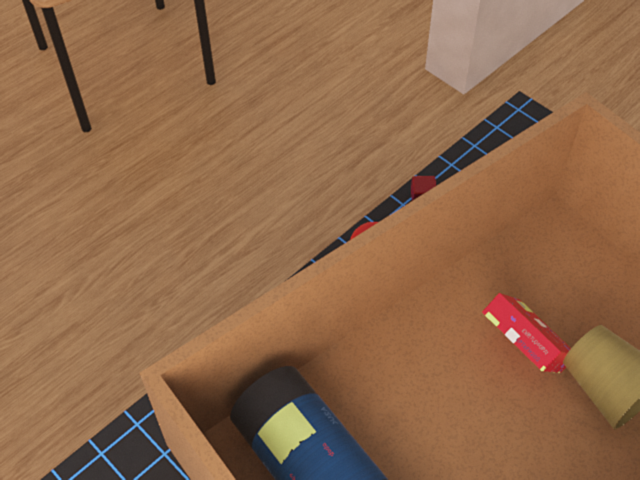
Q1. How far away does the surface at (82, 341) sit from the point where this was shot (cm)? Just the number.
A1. 204.8

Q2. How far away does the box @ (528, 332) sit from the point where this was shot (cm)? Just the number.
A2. 94.9

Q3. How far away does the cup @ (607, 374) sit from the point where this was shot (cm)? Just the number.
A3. 91.7

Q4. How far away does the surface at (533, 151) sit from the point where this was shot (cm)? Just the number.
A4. 100.9

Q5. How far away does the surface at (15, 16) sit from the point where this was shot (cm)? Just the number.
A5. 272.2

